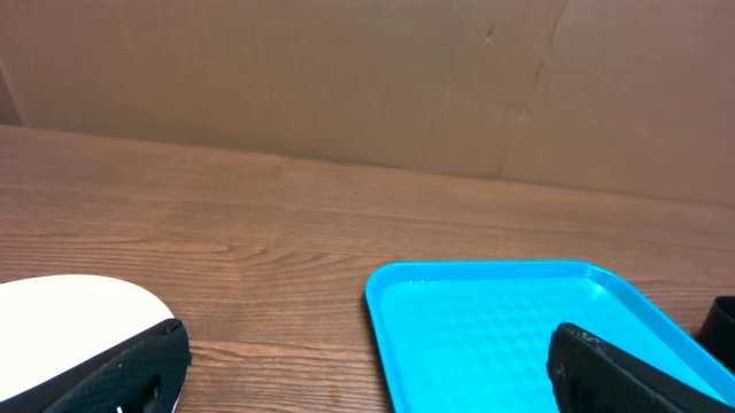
Would you say the point at 49,358 is behind the point at 273,248, depth-wise, from the camera's view?
A. No
B. Yes
A
Tell me the distance between the point at 478,290 and the point at 504,242.
A. 122 mm
B. 251 mm
A
How far away from the viewer does the point at 214,209 sit?
A. 435 mm
B. 225 mm
A
How much further from the camera does the point at 504,242 appear to be than the point at 478,290?
A. 67 mm
B. 97 mm
B
How far away does the point at 525,347 sit from the point where this was shot?
A. 322 mm
B. 181 mm
A
